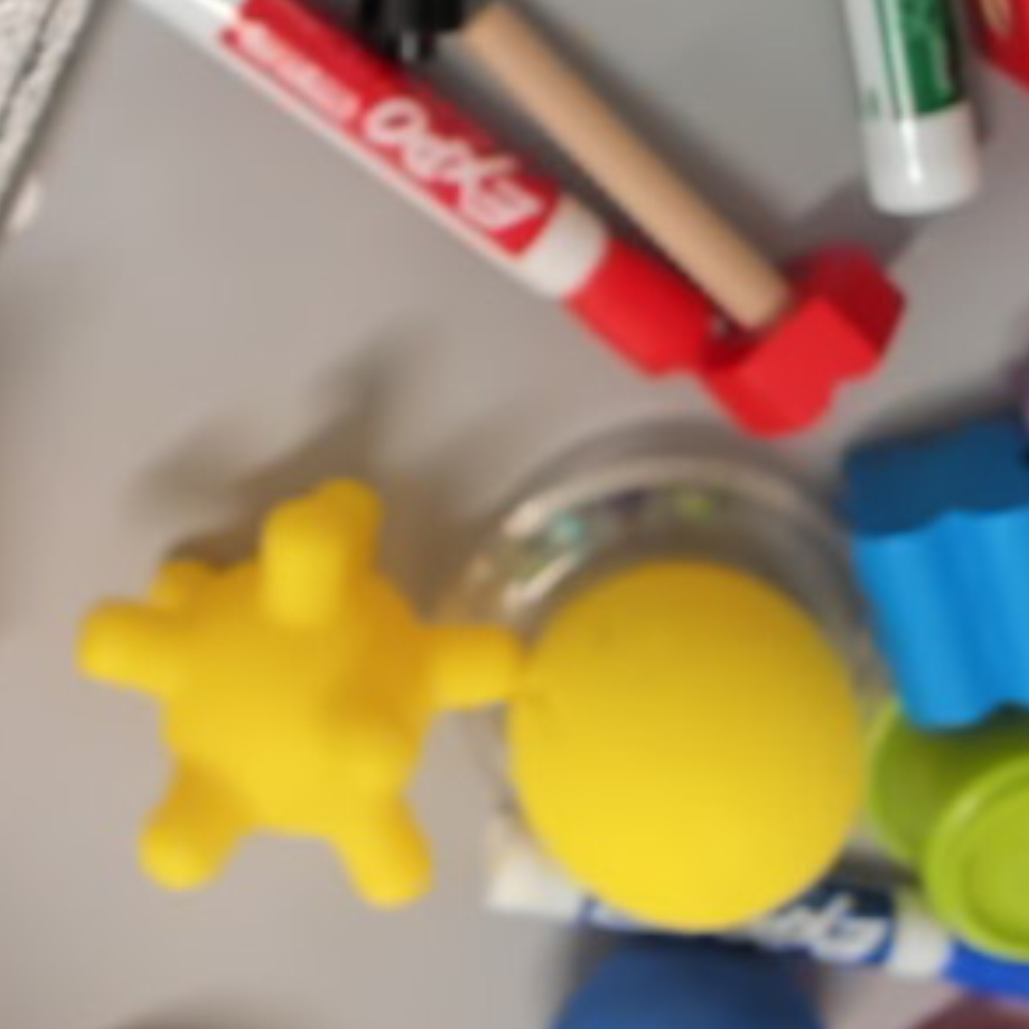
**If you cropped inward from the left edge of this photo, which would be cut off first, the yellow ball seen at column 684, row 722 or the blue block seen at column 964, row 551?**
The yellow ball

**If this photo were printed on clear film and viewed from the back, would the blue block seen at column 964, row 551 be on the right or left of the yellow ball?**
Left

